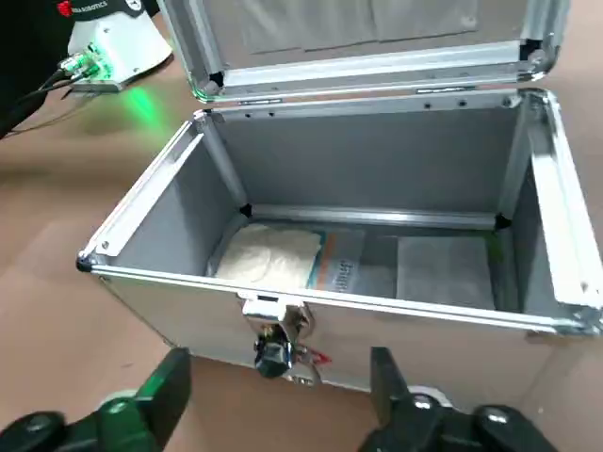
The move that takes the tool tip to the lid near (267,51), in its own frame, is 1.9 cm to the left, 17.4 cm up and 14.3 cm forward.
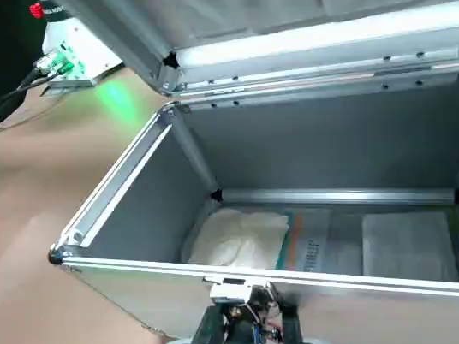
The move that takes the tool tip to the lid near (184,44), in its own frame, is 6.3 cm to the left, 17.1 cm up and 13.2 cm forward.
